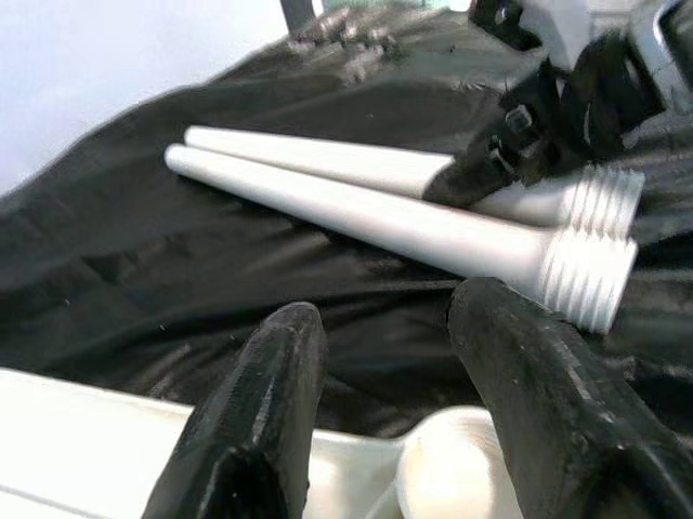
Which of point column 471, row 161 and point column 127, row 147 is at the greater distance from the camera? Point column 127, row 147
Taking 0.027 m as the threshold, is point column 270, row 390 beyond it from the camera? Yes
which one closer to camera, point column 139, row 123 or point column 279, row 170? Point column 279, row 170
